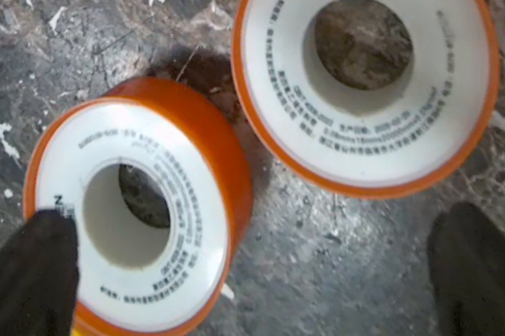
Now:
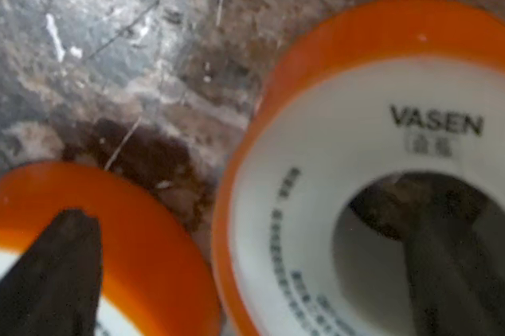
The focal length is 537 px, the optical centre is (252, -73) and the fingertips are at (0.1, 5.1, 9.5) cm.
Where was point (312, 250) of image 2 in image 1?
[291, 54]
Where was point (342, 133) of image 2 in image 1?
out of view
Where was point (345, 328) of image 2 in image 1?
[311, 109]
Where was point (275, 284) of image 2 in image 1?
[269, 82]
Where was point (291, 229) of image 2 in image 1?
[278, 41]
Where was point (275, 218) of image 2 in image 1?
[268, 35]
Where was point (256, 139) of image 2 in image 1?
out of view
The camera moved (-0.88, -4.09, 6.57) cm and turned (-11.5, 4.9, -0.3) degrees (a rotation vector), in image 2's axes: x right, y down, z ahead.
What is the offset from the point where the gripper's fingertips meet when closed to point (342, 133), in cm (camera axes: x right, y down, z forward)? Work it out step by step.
In image 1: out of view, so can't triangulate
Estimated depth ~ 8.2 cm
Right of the camera ~ 1.4 cm
Down from the camera ~ 2.9 cm
Offset = (right, down, depth) - fingertips = (1.4, 2.9, 8.2) - (0.1, 5.1, 9.5) = (1.3, -2.2, -1.3) cm
Between the fingers? no
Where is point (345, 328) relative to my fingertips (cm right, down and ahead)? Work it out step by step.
In image 1: (311, 109)
Lens distortion: small
Corrected for the turn = (311, 109) rotated by (11.5, -4.9, 0.3) degrees = (262, -5)
Disparity in y = -5 - 328 = -333 px
Pixels from centre = -5 - (-73) = 68 px
Depth = (focal length * move down - pixels from centre * move ahead) / disparity = (537 * (-4.09) - 68 * 6.57) / (-333) = (-2196.33 - 446.76) / (-333) = -2643.09 / (-333) = 7.9 cm
Right of the camera ~ 1.4 cm
Down from the camera ~ 5.6 cm
Offset = (right, down, depth) - fingertips = (1.4, 5.6, 7.9) - (0.1, 5.1, 9.5) = (1.3, 0.5, -1.6) cm
Between the fingers? yes
